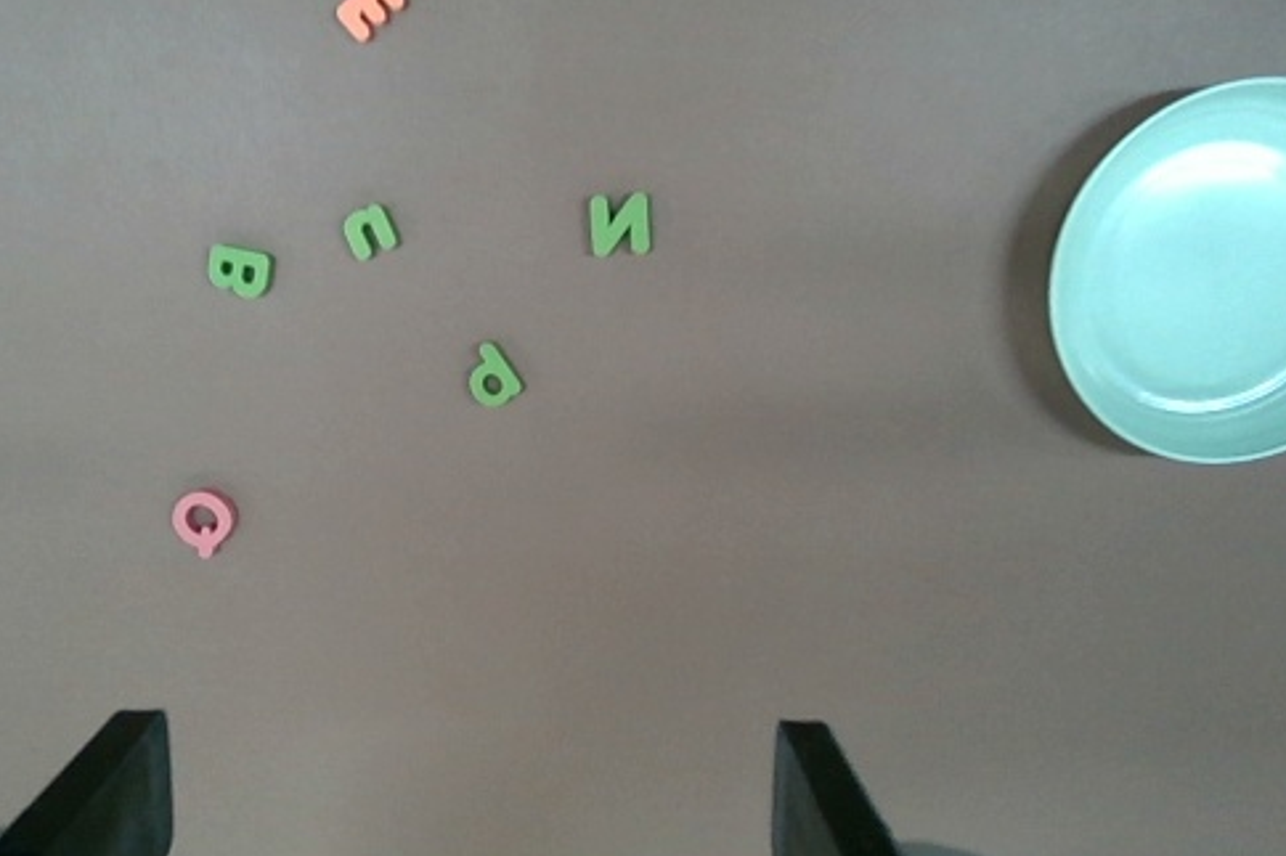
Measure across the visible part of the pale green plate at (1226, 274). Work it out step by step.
Actual size ≈ 19.6 cm
Edge pixels: (1213, 86), (1213, 462)
Size in the image = 462 - 86 = 376 px
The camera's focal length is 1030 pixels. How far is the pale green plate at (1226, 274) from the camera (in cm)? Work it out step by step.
Depth = focal length · actual size / size in the image = 1030 · 19.6 / 376 = 53.7 cm
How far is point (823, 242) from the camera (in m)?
0.547
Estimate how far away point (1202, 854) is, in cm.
62.3
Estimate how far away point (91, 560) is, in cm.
58.7
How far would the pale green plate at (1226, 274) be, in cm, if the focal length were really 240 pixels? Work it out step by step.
Depth = focal length · actual size / size in the image = 240 · 19.6 / 376 = 12.5 cm
